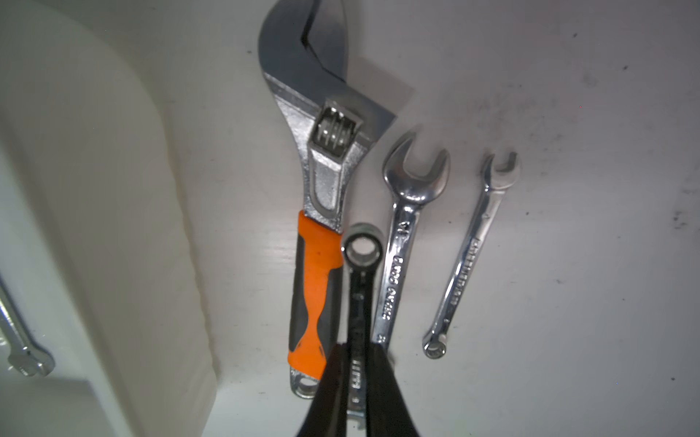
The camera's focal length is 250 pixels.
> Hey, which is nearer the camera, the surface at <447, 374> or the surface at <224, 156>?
the surface at <224, 156>
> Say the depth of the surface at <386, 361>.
8.3 cm
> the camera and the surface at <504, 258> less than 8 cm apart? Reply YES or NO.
NO
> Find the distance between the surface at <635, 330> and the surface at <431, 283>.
13.5 cm
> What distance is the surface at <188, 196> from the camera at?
12.1 cm
